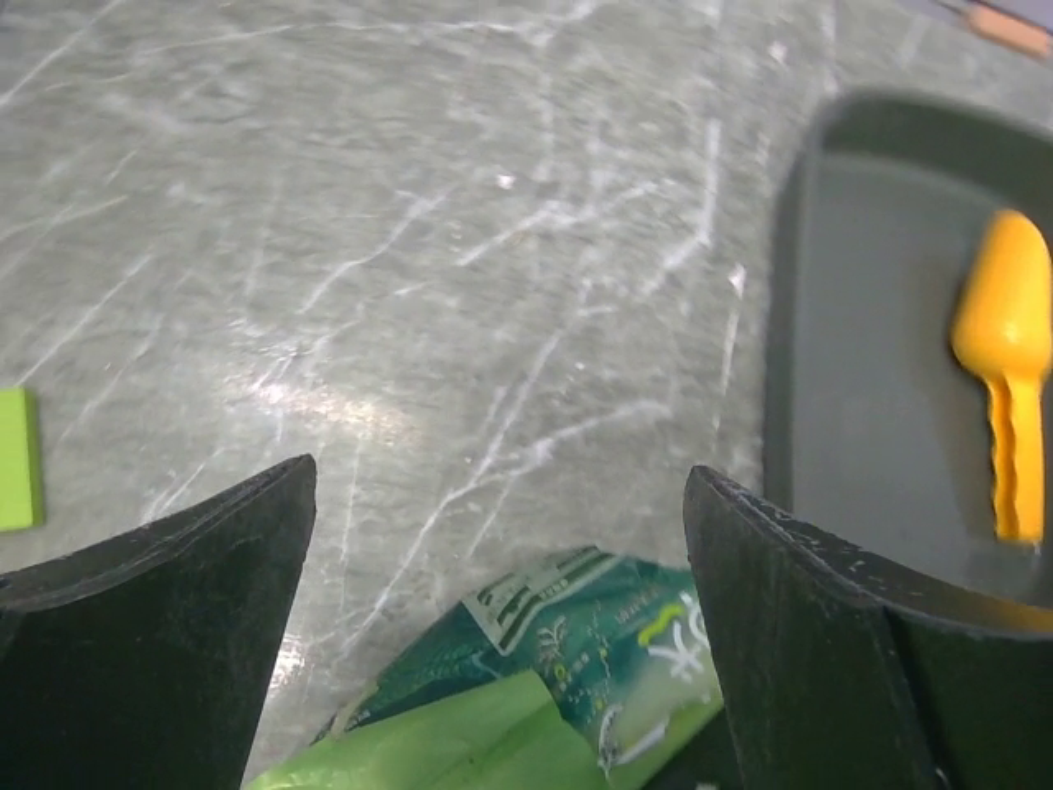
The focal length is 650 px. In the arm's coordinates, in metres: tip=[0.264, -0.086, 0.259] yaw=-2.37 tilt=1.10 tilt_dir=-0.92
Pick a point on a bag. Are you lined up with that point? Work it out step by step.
Bag: at (560, 692)
Spot straight below the gripper: (419, 510)
Error right in the image ≈ 0.051 m
Error up in the image ≈ -0.076 m
Image right, in the arm's axes = (cos(yaw), sin(yaw)) = (cos(-2.37), sin(-2.37)) = (-0.717, -0.697)
Image up, in the arm's axes = (-sin(yaw), cos(yaw)) = (0.697, -0.717)
Move = error right × image right + error up × image up = 0.051 × (-0.717, -0.697) + (-0.076) × (0.697, -0.717) = (-0.090, 0.019) m
New position = tip + move = (0.264, -0.086) + (-0.090, 0.019) = (0.174, -0.067) m
Distance to move = √((-0.090)² + 0.019²) = 0.092 m
Lined up (within 0.02 m)? 0.092 ≥ 0.02, so no
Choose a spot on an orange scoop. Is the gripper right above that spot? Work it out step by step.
Orange scoop: at (1004, 321)
Spot straight below the gripper: (419, 510)
Error right in the image ≈ 0.382 m
Error up in the image ≈ 0.132 m
Image right, in the arm's axes = (cos(yaw), sin(yaw)) = (cos(-2.37), sin(-2.37)) = (-0.717, -0.697)
Image up, in the arm's axes = (-sin(yaw), cos(yaw)) = (0.697, -0.717)
Move = error right × image right + error up × image up = 0.382 × (-0.717, -0.697) + 0.132 × (0.697, -0.717) = (-0.182, -0.361) m
New position = tip + move = (0.264, -0.086) + (-0.182, -0.361) = (0.082, -0.447) m
Distance to move = √((-0.182)² + (-0.361)²) = 0.404 m
Lined up (within 0.02 m)? 0.404 ≥ 0.02, so no
